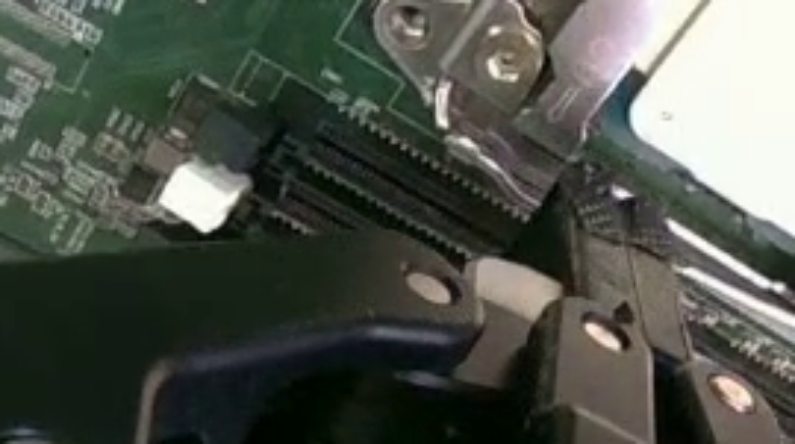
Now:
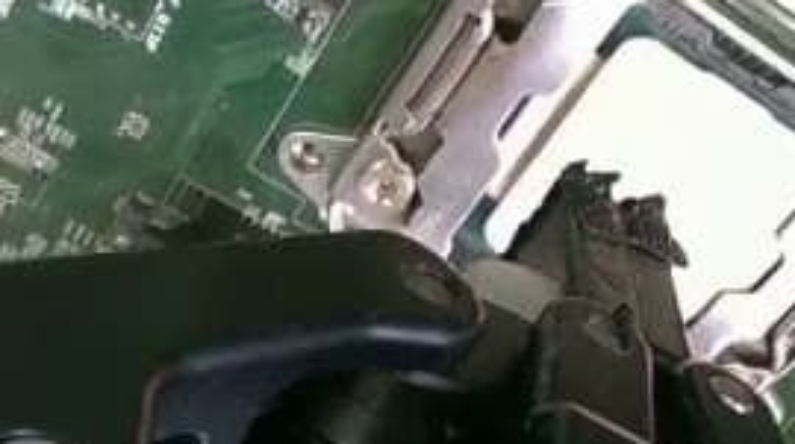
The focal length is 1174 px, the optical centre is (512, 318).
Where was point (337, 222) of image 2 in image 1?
[444, 106]
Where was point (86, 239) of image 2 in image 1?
[134, 133]
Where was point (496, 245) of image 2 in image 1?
[641, 133]
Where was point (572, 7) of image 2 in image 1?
out of view
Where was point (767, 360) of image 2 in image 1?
out of view
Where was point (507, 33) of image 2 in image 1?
out of view
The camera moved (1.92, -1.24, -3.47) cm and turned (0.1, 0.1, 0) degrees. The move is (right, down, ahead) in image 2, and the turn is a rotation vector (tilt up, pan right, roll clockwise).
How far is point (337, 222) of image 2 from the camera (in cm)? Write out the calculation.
Same point in image 1: (444, 106)
Lens distortion: small
Without the rotation = (444, 106) rotated by (-0.1, -0.1, 0) degrees = (442, 108)
Disparity in y = 108 - 222 = -114 px
Pixels from centre = 108 - 318 = -210 px
Depth = (focal length · move down - pixels from centre · move ahead) / disparity = (1174 · (-1.24) - (-210) · (-3.47)) / (-114) = (-1455.76 - 728.7) / (-114) = -2184.46 / (-114) = 19.2 cm
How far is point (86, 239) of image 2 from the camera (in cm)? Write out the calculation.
Same point in image 1: (134, 133)
Lens distortion: small
Without the rotation = (134, 133) rotated by (-0.1, -0.1, 0) degrees = (132, 135)
Disparity in y = 135 - 239 = -104 px
Pixels from centre = 135 - 318 = -183 px
Depth = (focal length · move down - pixels from centre · move ahead) / disparity = (1174 · (-1.24) - (-183) · (-3.47)) / (-104) = (-1455.76 - 635.01) / (-104) = -2090.77 / (-104) = 20.1 cm
